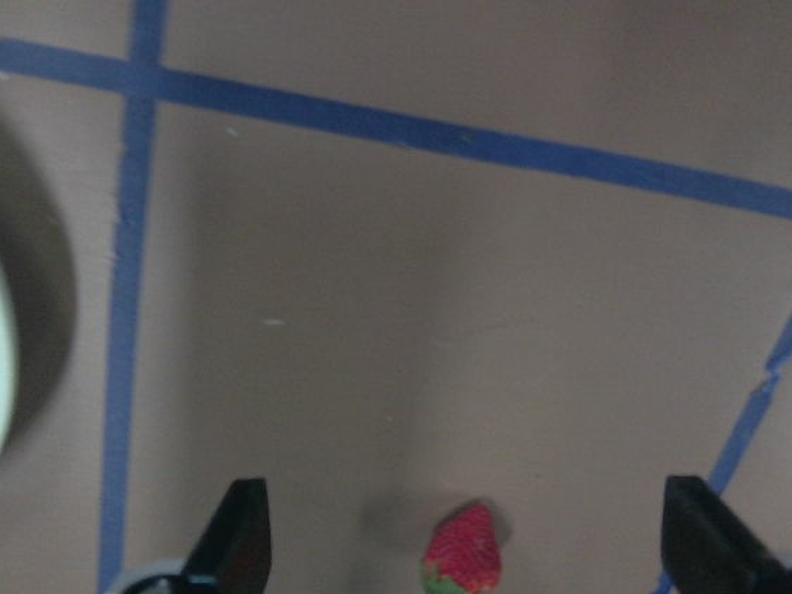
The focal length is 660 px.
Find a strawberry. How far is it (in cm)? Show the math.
Location: (463, 563)
Edge pixels: (423, 560), (497, 552)
Size in pixels = √((497 - 423)² + (560 - 552)²) = 74 px
True size ≈ 2.9 cm
Depth = focal length × true size / size in pixels = 660 × 2.9 / 74 = 25.9 cm
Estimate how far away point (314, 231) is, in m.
0.220
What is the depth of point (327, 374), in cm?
24.3
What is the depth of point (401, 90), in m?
0.203
